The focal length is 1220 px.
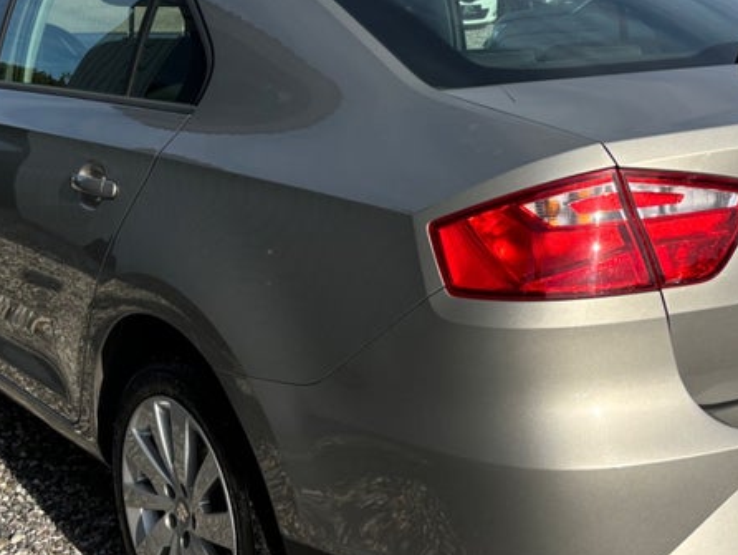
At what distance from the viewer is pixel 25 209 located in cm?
305

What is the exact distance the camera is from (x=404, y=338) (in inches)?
78.1

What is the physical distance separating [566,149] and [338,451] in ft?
2.16

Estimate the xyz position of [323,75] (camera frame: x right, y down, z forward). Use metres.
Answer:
(-0.09, -0.38, 2.30)

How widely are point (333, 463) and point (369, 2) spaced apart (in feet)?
3.01

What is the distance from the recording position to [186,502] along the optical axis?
2.65m

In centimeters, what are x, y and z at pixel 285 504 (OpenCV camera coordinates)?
(-15, 42, 228)

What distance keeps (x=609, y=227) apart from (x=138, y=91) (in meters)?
1.31

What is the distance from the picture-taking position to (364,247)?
6.71ft

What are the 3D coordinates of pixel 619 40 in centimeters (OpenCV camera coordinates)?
(52, -49, 246)

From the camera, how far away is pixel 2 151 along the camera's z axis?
10.4 ft

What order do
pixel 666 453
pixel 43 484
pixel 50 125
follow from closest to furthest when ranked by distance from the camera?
pixel 666 453 < pixel 50 125 < pixel 43 484

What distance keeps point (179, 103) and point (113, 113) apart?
0.26m

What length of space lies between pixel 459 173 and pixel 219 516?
993 millimetres

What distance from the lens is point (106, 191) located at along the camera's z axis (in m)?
2.70

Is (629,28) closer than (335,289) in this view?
No

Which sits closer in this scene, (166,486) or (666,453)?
(666,453)

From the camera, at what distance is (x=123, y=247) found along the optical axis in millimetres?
2616

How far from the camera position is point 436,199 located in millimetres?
1957

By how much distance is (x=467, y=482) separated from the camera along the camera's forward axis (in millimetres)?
1955

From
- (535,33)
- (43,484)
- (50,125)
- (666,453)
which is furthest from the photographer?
(43,484)

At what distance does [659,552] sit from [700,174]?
0.61m

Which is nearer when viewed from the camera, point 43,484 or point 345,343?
point 345,343
